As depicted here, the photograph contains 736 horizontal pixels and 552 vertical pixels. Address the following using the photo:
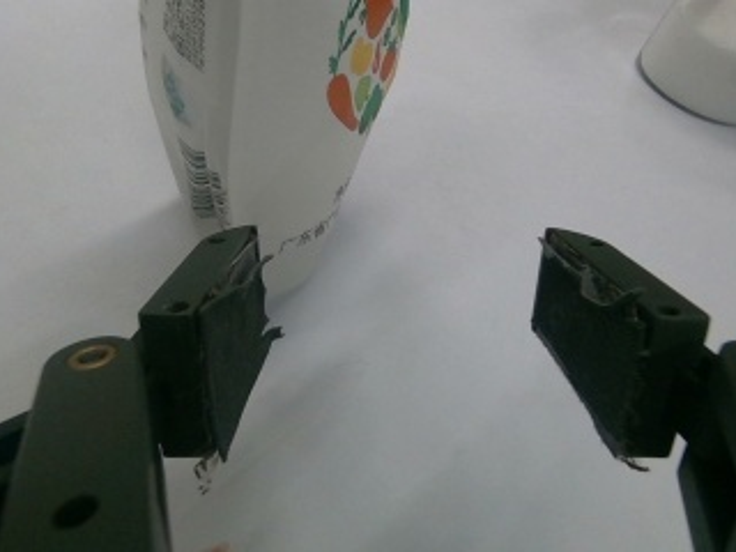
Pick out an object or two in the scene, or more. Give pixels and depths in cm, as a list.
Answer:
- bag (261, 118): 10.1 cm

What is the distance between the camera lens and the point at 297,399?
0.134m

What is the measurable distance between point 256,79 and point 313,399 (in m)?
0.082

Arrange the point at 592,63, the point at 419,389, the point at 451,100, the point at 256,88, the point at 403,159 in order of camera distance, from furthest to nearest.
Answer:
the point at 592,63 > the point at 451,100 > the point at 403,159 > the point at 419,389 > the point at 256,88

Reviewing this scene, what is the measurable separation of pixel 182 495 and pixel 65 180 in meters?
0.110

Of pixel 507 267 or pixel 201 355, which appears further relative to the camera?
pixel 507 267

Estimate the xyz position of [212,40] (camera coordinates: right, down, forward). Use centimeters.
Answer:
(-2.8, -4.2, 8.8)

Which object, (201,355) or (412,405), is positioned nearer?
(201,355)

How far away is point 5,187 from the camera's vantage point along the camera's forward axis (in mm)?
156

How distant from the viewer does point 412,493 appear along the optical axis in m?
0.126

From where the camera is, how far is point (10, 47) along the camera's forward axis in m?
0.195

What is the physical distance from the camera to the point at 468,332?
6.25 inches

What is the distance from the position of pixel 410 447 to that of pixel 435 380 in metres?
0.022

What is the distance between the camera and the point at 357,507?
0.399ft

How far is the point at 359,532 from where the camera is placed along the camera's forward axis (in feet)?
0.389

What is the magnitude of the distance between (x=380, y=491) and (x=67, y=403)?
0.084m

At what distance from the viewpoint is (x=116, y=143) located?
0.176 meters

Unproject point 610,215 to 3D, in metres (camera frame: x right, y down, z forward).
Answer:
(0.102, -0.026, 0.209)
